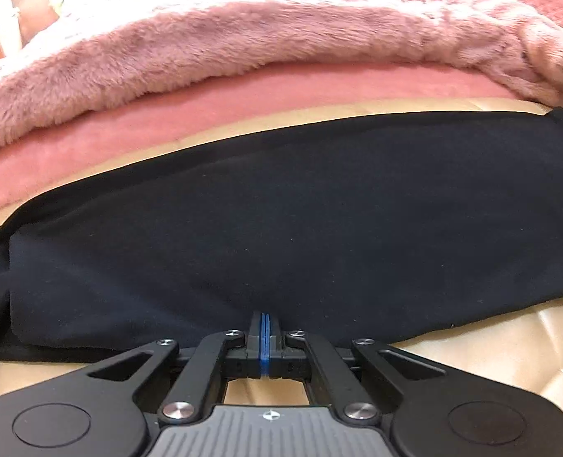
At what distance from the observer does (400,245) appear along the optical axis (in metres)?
0.193

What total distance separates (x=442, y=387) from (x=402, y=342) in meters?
0.114

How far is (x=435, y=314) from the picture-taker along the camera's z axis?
0.563 ft

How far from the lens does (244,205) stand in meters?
0.197

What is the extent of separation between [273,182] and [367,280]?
0.289ft

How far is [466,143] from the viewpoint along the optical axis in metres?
0.227

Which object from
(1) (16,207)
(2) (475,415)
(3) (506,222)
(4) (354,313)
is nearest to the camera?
(2) (475,415)

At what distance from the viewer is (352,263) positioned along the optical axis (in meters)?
0.188

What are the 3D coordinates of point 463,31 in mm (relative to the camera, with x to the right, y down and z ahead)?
(336, -368, 407)

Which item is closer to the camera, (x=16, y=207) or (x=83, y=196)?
(x=83, y=196)

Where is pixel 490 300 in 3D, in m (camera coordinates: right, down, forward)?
(0.150, 0.049, 0.179)

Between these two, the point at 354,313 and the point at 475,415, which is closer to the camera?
the point at 475,415

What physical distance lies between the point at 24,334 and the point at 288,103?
1.200ft

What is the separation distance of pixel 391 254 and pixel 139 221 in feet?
0.553

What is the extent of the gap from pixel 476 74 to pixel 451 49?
7.7cm

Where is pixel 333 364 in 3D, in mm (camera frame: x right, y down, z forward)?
(15, 39, 81)

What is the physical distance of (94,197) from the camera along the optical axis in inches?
7.97

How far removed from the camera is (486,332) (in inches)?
6.91

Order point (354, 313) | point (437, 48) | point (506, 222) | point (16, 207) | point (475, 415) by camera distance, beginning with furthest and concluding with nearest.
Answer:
point (437, 48) > point (16, 207) > point (506, 222) > point (354, 313) > point (475, 415)

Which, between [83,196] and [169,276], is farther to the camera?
[83,196]

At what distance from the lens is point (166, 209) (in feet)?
0.649

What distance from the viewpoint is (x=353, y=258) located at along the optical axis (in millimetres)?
189

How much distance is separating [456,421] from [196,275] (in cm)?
15.8
